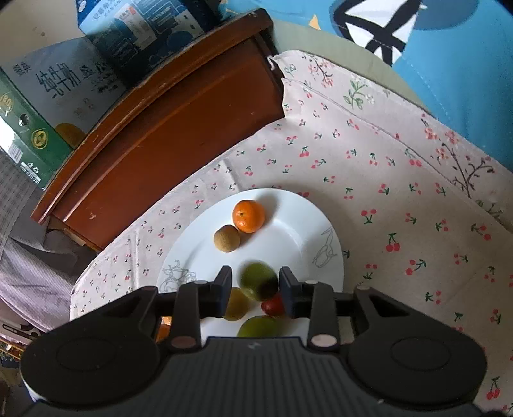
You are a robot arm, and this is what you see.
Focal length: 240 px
> As the camera sees it, how much left or right, up or down, and forward or back does the tomato @ (273, 307) need to travel to get to the white plate @ (296, 236)? Measure in centimetres.
Right: 2.5 centimeters, up: 5.0 centimeters, forward: 4.4 centimeters.
> Please say whether the orange @ (248, 215) is narrow enough for gripper fingers that open to 1.4 centimeters. True or false?
False.
> The direction from the orange @ (248, 215) to the tomato @ (273, 307) in the image: down or up?
Down.
